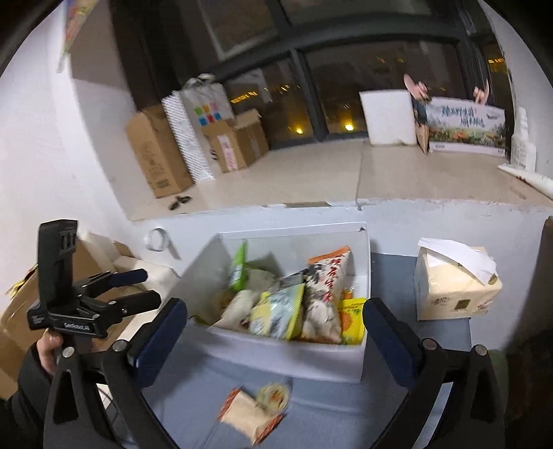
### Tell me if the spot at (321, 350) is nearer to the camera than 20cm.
yes

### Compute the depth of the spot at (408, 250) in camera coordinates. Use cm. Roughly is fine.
35

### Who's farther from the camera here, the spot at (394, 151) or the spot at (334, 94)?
spot at (334, 94)

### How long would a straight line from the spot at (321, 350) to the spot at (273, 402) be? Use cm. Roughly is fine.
12

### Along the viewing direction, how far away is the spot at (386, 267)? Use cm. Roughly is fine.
35

